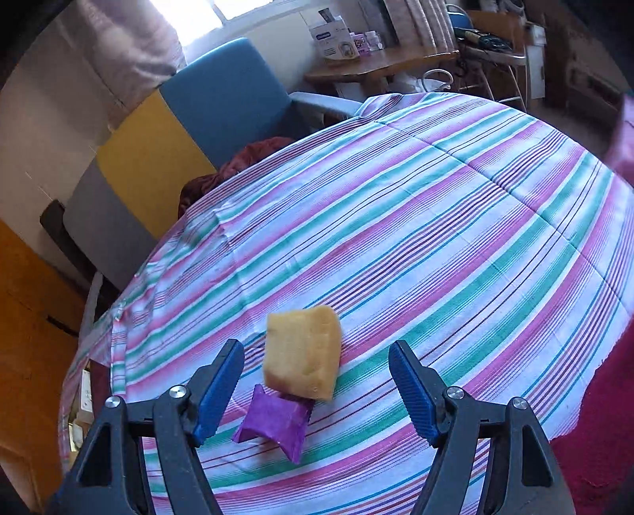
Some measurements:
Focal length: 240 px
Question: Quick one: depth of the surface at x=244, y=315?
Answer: 26.1 cm

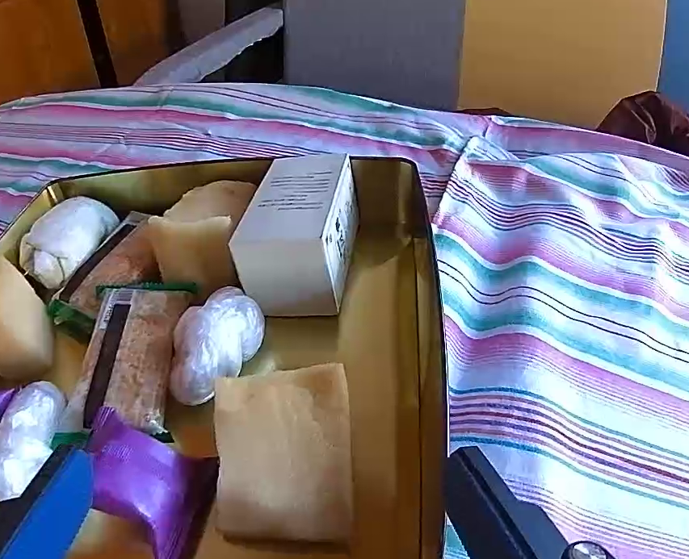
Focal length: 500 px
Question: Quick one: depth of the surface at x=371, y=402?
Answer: 24.3 cm

